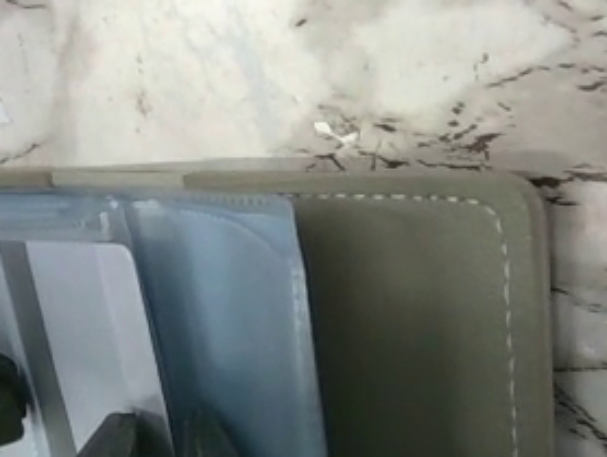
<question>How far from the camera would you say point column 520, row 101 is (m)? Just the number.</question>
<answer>0.102</answer>
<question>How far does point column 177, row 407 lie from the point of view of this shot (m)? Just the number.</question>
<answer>0.143</answer>
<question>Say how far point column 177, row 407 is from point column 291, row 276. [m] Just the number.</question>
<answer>0.039</answer>
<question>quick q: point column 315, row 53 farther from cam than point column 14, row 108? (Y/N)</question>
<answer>N.</answer>
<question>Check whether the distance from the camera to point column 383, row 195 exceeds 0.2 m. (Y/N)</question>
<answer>N.</answer>
